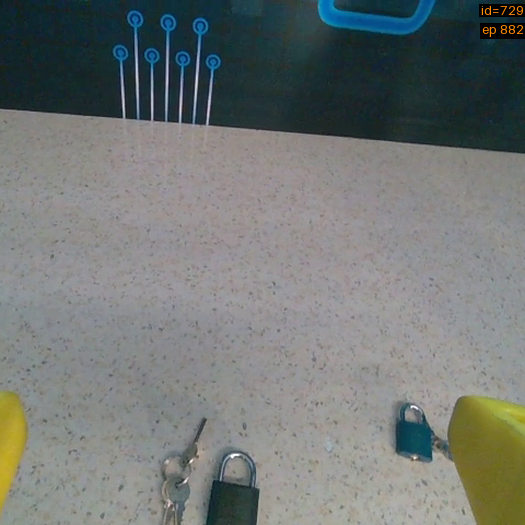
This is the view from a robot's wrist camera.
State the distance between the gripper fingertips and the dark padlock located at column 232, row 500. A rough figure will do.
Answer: Roughly 22 centimeters.
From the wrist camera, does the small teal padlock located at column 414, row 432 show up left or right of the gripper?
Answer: My answer: right.
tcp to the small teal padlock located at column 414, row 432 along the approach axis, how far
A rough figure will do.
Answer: Approx. 16 centimeters.
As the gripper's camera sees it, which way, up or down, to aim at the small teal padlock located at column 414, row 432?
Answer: Move down in the image.
